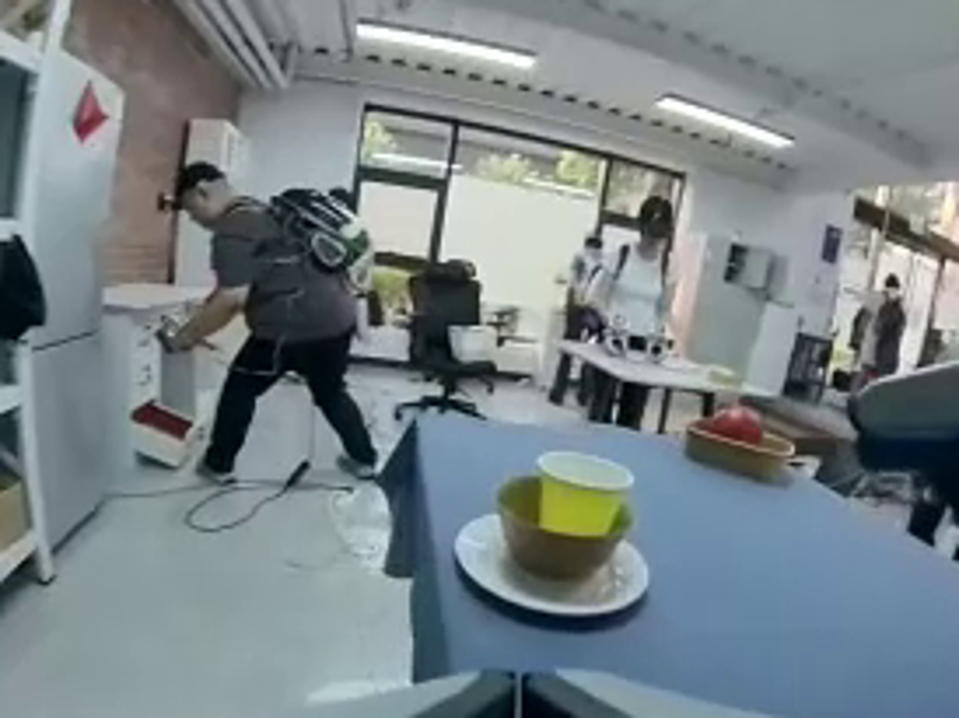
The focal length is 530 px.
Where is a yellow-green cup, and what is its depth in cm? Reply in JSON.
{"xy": [579, 492], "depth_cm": 40.1}
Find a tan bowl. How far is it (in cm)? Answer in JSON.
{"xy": [551, 555], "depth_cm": 37.9}
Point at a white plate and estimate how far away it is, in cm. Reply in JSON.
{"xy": [481, 548], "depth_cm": 41.2}
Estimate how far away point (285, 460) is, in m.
2.52
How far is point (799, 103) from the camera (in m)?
3.39
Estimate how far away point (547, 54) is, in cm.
378.5
